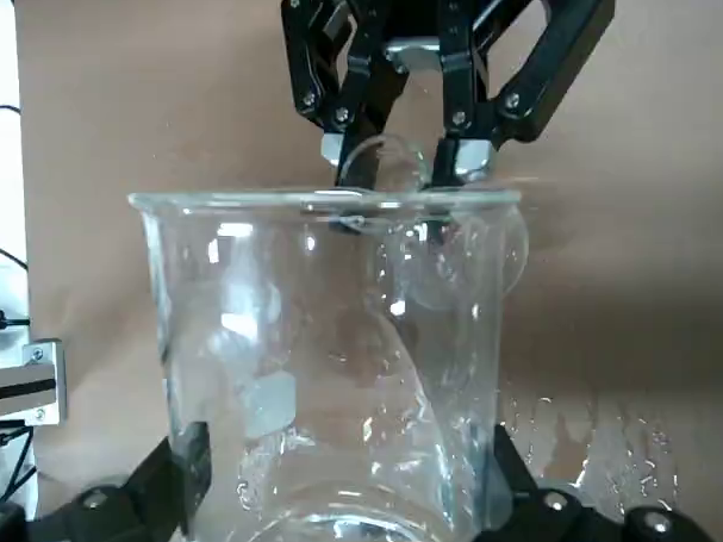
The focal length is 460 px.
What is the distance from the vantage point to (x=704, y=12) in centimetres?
34.5

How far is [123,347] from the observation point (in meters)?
0.45

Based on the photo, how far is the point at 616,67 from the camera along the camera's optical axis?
0.36 meters

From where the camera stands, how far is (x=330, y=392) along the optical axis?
202mm

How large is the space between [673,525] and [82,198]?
0.53 metres

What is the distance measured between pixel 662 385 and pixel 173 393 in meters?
0.33

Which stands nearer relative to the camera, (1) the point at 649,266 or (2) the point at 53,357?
(1) the point at 649,266

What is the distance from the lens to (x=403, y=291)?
0.23 metres

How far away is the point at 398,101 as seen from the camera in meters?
0.40

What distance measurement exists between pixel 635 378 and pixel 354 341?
0.24 metres

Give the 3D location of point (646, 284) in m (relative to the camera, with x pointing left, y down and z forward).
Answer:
(-0.213, 0.010, 0.340)

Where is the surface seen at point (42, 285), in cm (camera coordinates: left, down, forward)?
(32.7, 1.5, 47.4)

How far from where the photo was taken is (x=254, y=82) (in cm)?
43.3

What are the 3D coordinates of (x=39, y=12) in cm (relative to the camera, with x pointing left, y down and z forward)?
(34.4, -27.7, 50.4)

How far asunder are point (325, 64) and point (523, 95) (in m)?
0.09

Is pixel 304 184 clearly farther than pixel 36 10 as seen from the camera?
No

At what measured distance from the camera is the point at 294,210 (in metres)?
0.17

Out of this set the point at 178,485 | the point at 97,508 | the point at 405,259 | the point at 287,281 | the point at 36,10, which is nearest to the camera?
the point at 97,508

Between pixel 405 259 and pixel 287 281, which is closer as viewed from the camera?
pixel 287 281

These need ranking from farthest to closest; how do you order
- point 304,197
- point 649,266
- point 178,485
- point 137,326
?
point 137,326 > point 649,266 > point 304,197 > point 178,485

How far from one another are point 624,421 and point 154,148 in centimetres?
47.6

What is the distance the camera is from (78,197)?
47.2 cm

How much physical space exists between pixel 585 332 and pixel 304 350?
0.24 m
